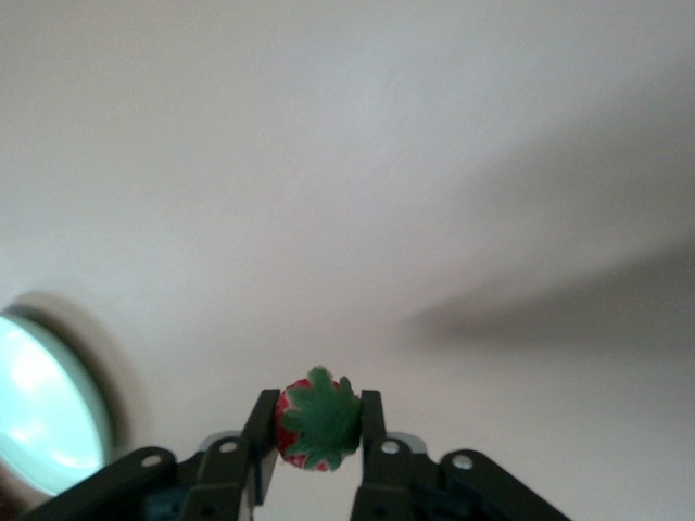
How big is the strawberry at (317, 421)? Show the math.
True size ~ 3.3 cm
Edge pixels: (317, 367), (317, 469)
Size in pixels = 469 - 367 = 102 px
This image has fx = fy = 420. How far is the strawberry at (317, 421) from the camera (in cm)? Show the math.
Distance from the camera = focal length * true size / size in pixels = 420 * 3.3 / 102 = 13.6 cm
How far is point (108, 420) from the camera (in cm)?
36.5
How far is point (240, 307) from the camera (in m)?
0.28
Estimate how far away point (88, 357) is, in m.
0.36
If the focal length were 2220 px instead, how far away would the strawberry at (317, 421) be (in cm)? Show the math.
Distance from the camera = focal length * true size / size in pixels = 2220 * 3.3 / 102 = 71.8 cm
